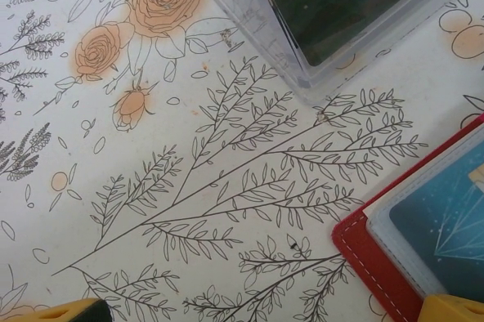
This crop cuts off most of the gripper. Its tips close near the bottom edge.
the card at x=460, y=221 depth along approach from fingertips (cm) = 1.1
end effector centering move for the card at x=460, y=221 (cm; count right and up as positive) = +5.7, +2.5
